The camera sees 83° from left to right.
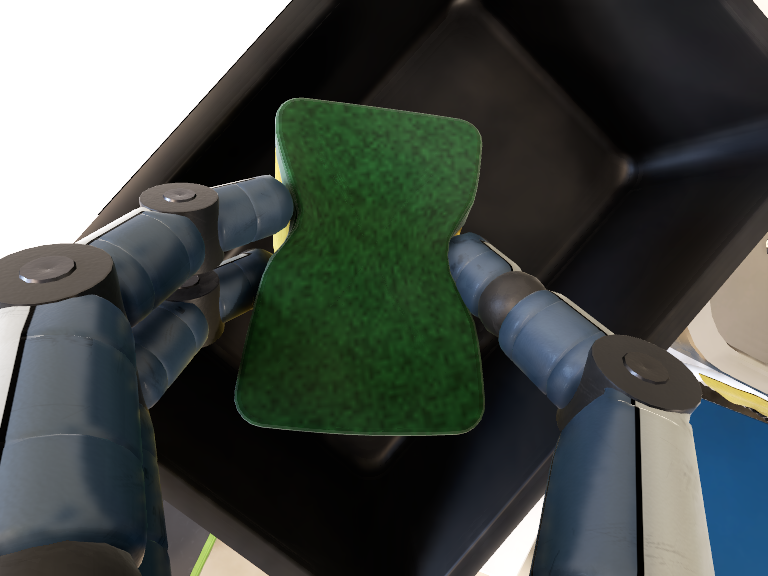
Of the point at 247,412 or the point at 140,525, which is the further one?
the point at 247,412

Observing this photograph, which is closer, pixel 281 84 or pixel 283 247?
pixel 283 247

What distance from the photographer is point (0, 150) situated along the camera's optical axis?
232mm

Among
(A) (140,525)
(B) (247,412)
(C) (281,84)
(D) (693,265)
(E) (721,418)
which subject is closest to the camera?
(A) (140,525)

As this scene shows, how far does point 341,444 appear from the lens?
10.26 inches

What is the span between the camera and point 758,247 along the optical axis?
52.4cm

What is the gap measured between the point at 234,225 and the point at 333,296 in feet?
0.101

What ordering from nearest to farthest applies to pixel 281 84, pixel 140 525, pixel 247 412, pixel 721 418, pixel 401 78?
pixel 140 525 → pixel 247 412 → pixel 281 84 → pixel 401 78 → pixel 721 418

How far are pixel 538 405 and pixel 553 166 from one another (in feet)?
0.485

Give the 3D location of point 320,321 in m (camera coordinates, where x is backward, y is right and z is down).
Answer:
(-0.113, -0.017, 0.009)

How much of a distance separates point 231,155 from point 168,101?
0.327ft

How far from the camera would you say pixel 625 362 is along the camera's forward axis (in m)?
0.083

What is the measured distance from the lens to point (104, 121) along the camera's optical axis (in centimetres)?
23.7

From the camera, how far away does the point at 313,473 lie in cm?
22.5

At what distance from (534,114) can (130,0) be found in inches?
9.30

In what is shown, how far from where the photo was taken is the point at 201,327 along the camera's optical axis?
0.340 ft

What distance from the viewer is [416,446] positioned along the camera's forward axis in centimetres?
25.2

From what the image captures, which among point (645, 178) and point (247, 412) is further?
point (645, 178)

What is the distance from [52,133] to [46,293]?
0.760ft

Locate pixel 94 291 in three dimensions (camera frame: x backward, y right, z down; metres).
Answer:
(-0.066, -0.044, 0.001)

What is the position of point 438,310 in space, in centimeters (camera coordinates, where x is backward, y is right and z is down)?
(-11.6, 1.5, 0.6)

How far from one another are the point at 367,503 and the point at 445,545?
6.0cm

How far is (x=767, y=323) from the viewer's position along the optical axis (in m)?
0.533
